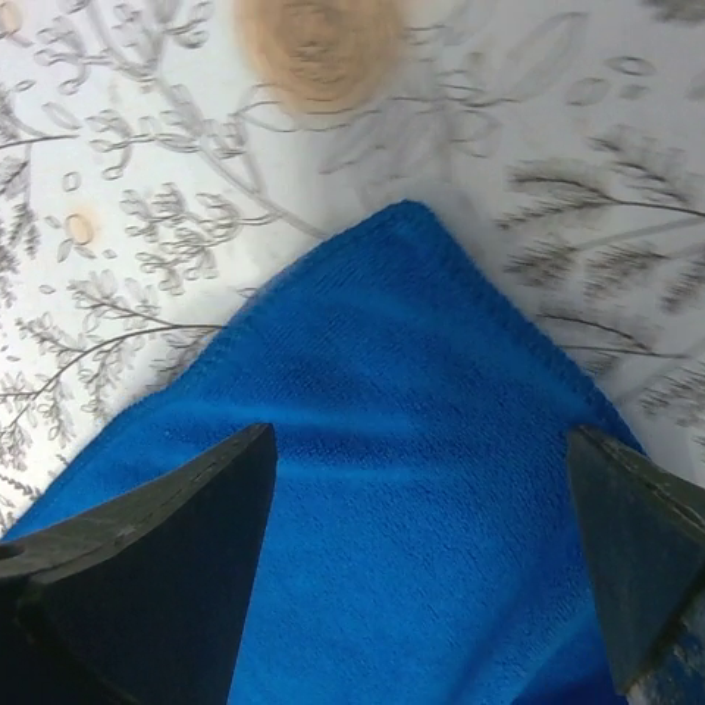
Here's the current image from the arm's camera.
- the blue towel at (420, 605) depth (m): 0.190
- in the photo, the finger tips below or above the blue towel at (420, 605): above
